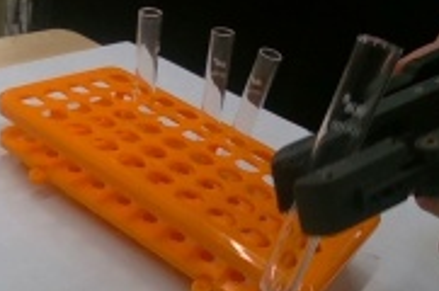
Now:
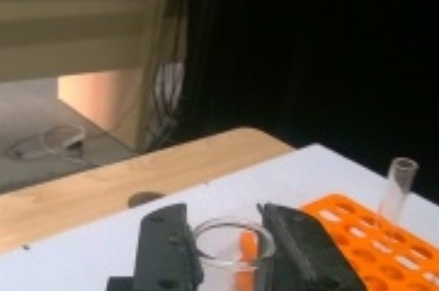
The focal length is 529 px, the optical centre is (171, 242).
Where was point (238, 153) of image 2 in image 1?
[43, 49]
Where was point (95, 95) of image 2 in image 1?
out of view
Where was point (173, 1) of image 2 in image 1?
out of view
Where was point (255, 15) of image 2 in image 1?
out of view
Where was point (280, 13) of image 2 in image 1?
out of view
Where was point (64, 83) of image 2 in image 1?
out of view
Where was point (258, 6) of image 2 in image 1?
out of view
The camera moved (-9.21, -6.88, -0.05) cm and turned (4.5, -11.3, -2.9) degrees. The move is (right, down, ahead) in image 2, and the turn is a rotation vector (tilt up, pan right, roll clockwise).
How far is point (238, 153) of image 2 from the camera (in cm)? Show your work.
Match in image 1: (43, 49)
Lens distortion: small
Without the rotation = (43, 49) rotated by (-4.5, 11.3, 2.9) degrees = (160, 96)
Parallax in x = 160 - 238 = -78 px
Pixels from centre = 160 - 171 = -11 px
Depth = (focal length * move right - pixels from centre * move ahead) / parallax = (529 * (-9.21) - (-11) * (-0.05)) / (-78) = (-4872.09 - 0.55) / (-78) = -4872.64 / (-78) = 62.5 cm
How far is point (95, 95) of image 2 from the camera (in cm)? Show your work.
Match in image 1: out of view, so can't triangulate
Depth by eye ≈ 209.7 cm
